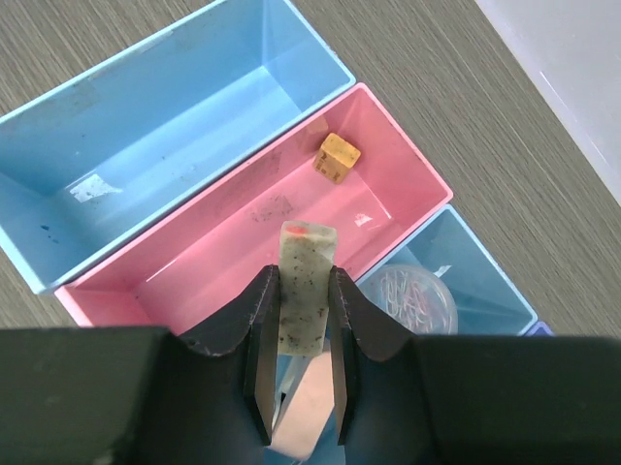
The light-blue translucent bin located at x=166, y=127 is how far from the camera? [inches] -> approximately 9.4 in
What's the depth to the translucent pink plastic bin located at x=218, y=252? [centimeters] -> approximately 23.1 cm
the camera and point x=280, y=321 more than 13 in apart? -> no
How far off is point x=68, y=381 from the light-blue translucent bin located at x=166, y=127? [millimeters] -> approximately 232 mm
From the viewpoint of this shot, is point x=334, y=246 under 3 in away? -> no
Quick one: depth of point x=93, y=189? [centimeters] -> approximately 22.4 cm
